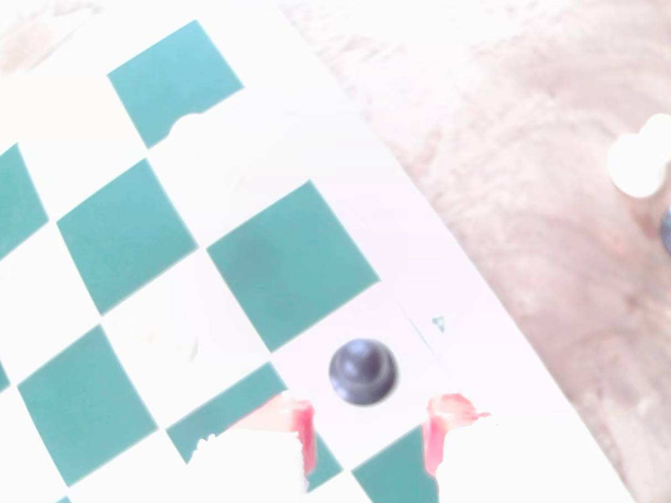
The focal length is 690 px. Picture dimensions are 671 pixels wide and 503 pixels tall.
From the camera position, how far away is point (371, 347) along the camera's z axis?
0.564 feet

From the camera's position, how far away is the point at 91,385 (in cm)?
18.6

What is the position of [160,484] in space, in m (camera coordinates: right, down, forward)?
(-0.050, 0.065, 0.177)

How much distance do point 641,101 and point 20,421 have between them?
8.83 inches

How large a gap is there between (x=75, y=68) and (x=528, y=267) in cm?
16.6

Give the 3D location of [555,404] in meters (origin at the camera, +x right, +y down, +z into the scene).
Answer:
(0.060, 0.042, 0.177)

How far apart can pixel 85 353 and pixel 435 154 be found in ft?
0.394

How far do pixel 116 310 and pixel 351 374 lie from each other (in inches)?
2.91

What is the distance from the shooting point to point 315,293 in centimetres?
19.0

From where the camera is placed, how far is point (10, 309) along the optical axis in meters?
0.194

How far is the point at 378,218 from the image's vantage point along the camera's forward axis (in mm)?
195

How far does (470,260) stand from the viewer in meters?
0.191

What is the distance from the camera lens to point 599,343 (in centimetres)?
18.2

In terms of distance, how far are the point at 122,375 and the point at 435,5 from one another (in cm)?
15.6

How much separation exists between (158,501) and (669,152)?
0.174 meters

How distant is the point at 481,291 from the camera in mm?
187

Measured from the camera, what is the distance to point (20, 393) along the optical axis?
18.6 cm

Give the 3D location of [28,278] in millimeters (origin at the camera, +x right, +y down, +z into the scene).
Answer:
(-98, 8, 197)
